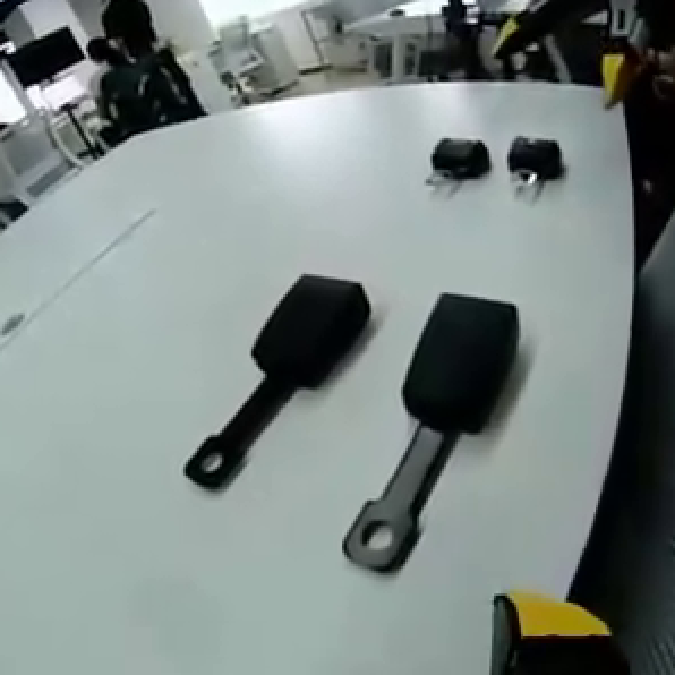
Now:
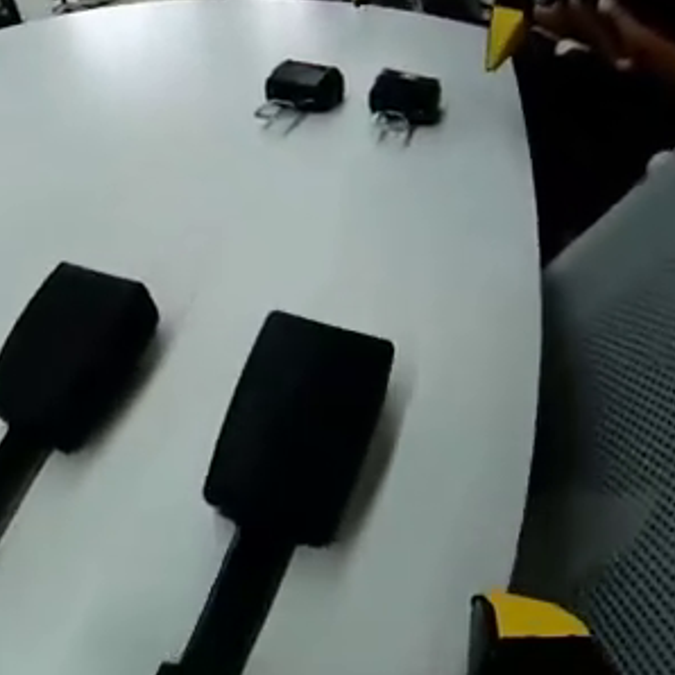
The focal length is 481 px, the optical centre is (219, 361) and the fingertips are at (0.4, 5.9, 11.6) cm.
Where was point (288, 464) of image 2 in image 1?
[453, 374]
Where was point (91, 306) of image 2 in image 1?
[327, 297]
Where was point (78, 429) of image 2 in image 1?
[316, 375]
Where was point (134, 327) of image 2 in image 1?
[355, 312]
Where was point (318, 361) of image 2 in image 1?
[470, 319]
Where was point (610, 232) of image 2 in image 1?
out of view
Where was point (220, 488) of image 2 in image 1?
[411, 393]
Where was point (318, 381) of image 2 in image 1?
[470, 331]
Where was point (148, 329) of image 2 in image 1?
[364, 316]
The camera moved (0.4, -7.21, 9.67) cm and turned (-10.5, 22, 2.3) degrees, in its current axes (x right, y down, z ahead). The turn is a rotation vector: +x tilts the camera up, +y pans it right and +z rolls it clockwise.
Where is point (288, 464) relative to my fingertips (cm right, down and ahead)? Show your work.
Same point in image 1: (453, 374)
Lens distortion: large, but it has little effect on this depth
Corrected for the turn = (453, 374) rotated by (10.5, -22, -2.3) degrees = (252, 282)
Disparity in y = 282 - 464 = -182 px
Pixels from centre = 282 - 361 = -79 px
Depth = (focal length * move down - pixels from centre * move ahead) / disparity = (481 * (-7.21) - (-79) * 9.67) / (-182) = (-3468.01 - (-763.93)) / (-182) = -2704.08 / (-182) = 14.9 cm
Right of the camera = (x - centre x) * depth / focal length = (288 - 219) * 14.9 / 481 = 2.1 cm
Down from the camera = (y - centre y) * depth / focal length = (464 - 361) * 14.9 / 481 = 3.2 cm
From the fingertips = (right, down, depth) - fingertips = (2.1, 3.2, 14.9) - (0.4, 5.9, 11.6) = (1.7, -2.7, 3.3) cm
Between the fingers? no
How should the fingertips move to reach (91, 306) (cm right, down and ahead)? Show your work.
Same point in image 1: (327, 297)
Lens distortion: small
Corrected for the turn = (327, 297) rotated by (10.5, -22, -2.3) degrees = (135, 203)
Disparity in y = 203 - 306 = -103 px
Pixels from centre = 203 - 361 = -158 px
Depth = (focal length * move down - pixels from centre * move ahead) / disparity = (481 * (-7.21) - (-158) * 9.67) / (-103) = (-3468.01 - (-1527.86)) / (-103) = -1940.15 / (-103) = 18.8 cm
Right of the camera = (x - centre x) * depth / focal length = (91 - 219) * 18.8 / 481 = -5.0 cm
Down from the camera = (y - centre y) * depth / focal length = (306 - 361) * 18.8 / 481 = -2.1 cm
From the fingertips = (right, down, depth) - fingertips = (-5.0, -2.1, 18.8) - (0.4, 5.9, 11.6) = (-5.4, -8.0, 7.2) cm
Between the fingers? no
